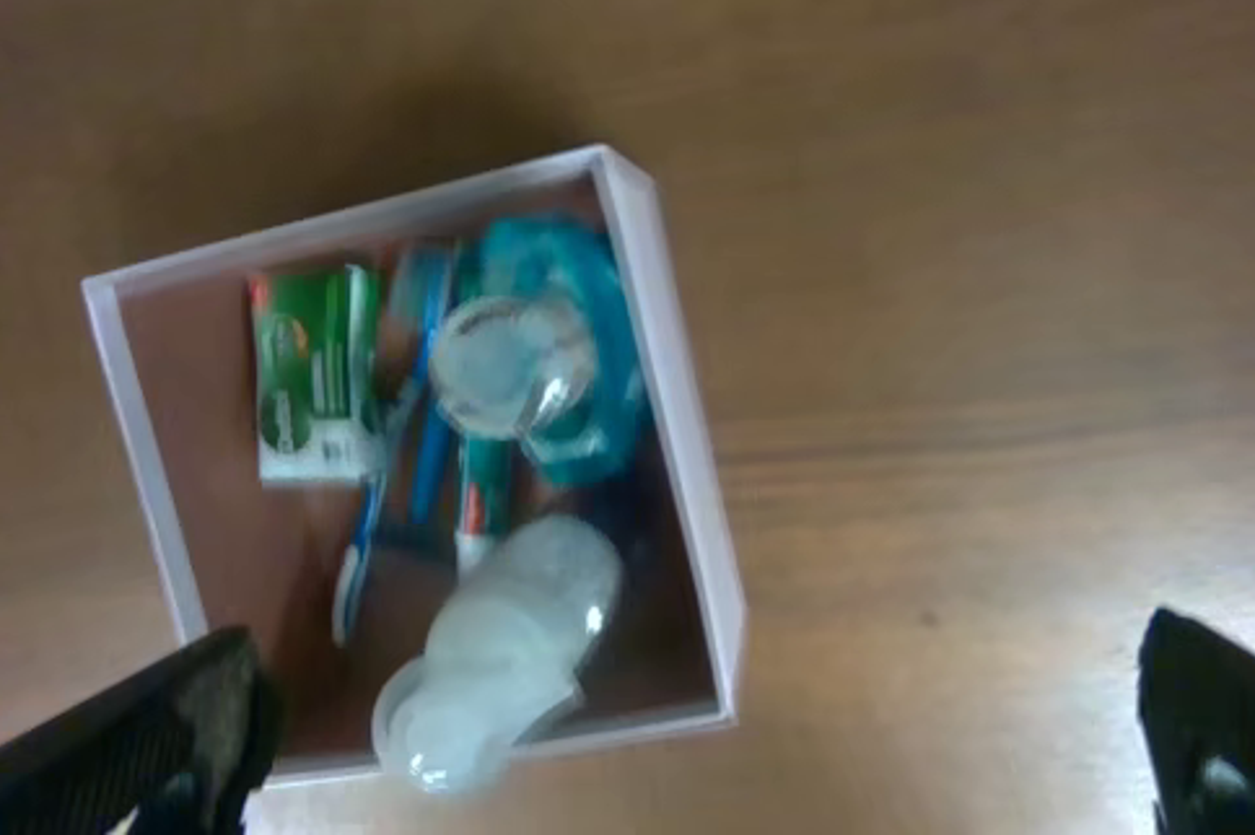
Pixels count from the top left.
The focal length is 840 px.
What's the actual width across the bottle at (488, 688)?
5.0 centimetres.
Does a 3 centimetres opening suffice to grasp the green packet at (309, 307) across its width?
No.
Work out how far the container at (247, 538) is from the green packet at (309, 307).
10.5 centimetres.
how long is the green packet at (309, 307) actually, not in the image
8.5 centimetres.
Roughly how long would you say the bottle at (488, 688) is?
9.1 centimetres.
